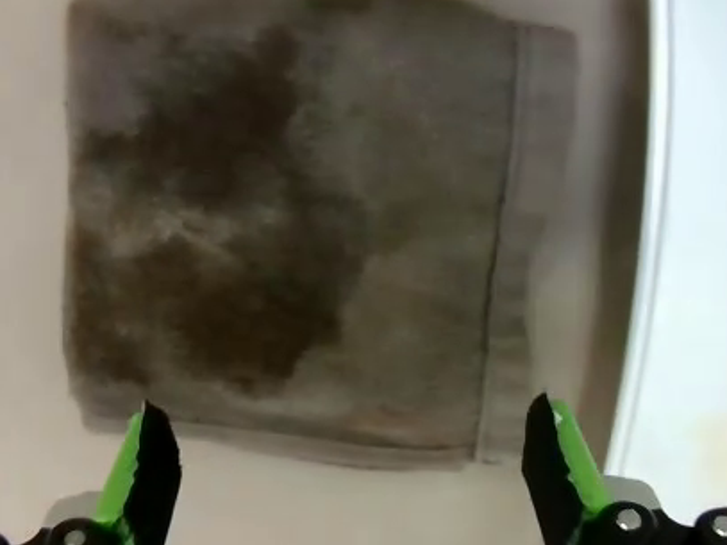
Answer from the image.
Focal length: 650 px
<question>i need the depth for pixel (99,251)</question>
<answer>234 mm</answer>
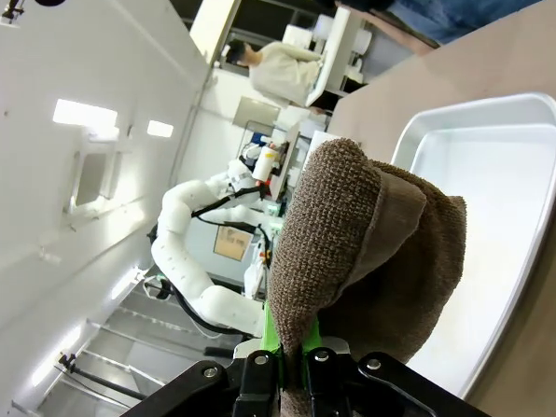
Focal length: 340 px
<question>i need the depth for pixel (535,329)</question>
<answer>185 mm</answer>
